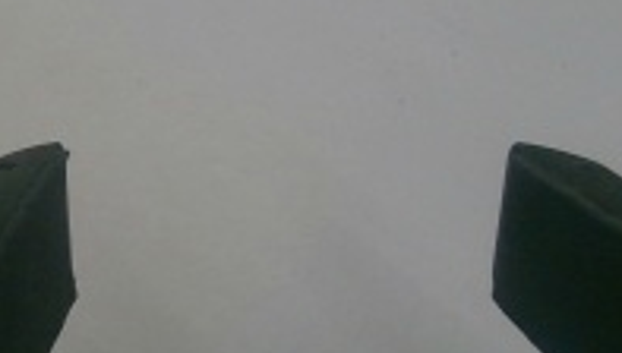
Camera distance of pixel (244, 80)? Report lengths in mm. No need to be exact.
225
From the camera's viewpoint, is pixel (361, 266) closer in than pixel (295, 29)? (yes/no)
Yes.
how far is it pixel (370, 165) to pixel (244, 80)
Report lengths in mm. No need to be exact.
50
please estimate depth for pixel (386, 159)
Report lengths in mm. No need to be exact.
214
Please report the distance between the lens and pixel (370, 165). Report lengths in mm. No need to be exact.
212
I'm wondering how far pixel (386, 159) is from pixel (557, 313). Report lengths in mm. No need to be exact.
123
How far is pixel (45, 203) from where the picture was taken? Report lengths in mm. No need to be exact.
83
